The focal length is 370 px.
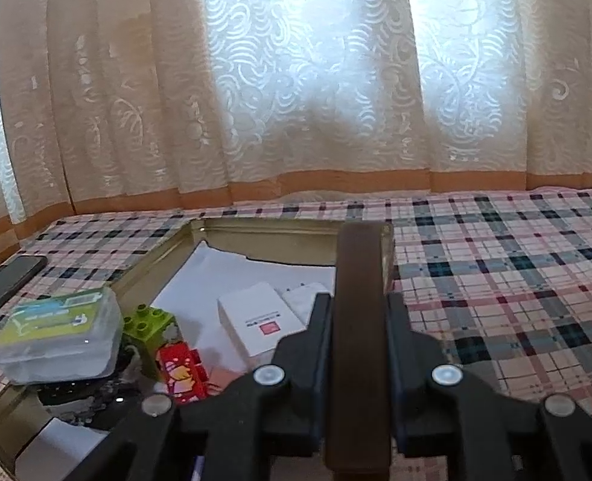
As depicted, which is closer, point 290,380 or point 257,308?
point 290,380

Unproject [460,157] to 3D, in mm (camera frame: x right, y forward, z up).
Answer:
(222, 457, 112)

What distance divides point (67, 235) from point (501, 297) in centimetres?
58.3

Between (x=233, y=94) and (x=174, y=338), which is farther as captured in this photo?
(x=233, y=94)

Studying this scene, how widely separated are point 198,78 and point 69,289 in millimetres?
304

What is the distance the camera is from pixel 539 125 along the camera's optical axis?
0.413 m

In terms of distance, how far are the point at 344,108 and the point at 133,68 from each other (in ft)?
1.015

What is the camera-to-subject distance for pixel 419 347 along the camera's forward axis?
0.086 metres

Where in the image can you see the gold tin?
[271,229]

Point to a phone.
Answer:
(0, 290)

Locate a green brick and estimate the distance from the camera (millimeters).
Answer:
(151,324), 223 millimeters

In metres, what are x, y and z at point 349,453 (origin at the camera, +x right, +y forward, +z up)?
(0.010, 0.075, -0.050)

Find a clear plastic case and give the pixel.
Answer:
(60,335)

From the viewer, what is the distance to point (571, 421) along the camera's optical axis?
51mm

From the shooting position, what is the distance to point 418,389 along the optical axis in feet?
0.233

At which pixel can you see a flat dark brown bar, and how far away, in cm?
(359, 343), 9.8 cm

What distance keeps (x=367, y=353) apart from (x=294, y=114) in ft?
1.436

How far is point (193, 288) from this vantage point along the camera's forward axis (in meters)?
0.318

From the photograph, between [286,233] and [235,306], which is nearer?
[235,306]

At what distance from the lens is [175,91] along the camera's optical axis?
45.2 cm

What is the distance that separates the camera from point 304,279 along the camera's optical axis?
0.324m

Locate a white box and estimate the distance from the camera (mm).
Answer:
(260, 324), 234 mm

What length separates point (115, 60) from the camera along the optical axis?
44.5 cm
